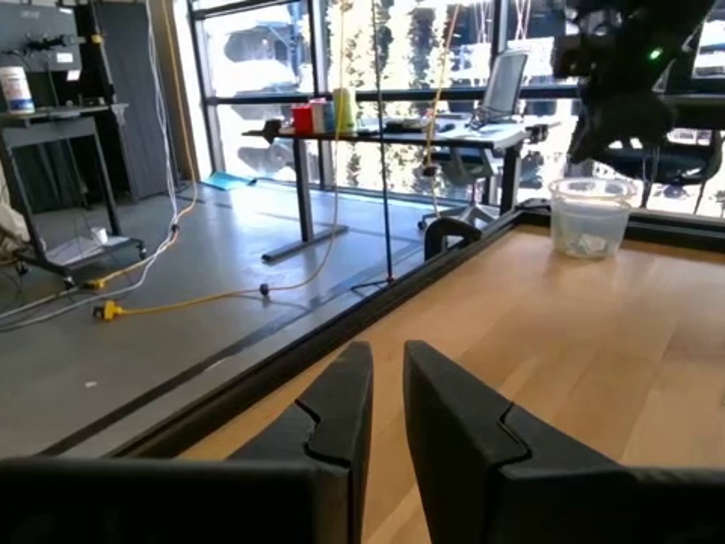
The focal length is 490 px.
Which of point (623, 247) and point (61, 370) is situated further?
point (61, 370)

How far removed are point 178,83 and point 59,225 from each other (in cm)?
171.4

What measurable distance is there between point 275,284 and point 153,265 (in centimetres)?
88.6

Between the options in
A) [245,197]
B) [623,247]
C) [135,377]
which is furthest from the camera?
[245,197]

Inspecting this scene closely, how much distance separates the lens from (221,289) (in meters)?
2.57

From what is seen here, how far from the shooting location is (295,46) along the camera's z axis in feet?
12.57

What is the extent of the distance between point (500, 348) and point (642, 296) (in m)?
0.20

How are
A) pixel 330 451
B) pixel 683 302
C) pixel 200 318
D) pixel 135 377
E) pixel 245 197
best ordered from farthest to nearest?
1. pixel 245 197
2. pixel 200 318
3. pixel 135 377
4. pixel 683 302
5. pixel 330 451

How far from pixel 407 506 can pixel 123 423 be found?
157.8cm

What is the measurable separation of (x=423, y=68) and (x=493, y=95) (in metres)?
0.83

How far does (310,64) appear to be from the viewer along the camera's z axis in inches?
149.76

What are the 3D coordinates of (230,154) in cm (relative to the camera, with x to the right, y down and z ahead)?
(-128.4, -113.0, 465.4)

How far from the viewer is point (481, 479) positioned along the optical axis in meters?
0.06

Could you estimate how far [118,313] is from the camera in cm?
234.6

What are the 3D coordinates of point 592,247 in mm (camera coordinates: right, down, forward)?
(292, -32, 643)

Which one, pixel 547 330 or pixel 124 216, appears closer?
pixel 547 330

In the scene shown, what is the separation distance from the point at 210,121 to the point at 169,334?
121.38 inches

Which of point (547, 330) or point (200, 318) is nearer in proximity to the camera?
point (547, 330)

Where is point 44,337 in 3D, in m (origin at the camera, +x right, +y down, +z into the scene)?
(-1.473, 0.304, 2.148)

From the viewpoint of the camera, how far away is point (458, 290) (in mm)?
581

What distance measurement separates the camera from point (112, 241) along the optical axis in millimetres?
2873

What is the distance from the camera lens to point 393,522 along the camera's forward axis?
0.937ft

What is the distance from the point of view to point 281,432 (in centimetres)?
6.3
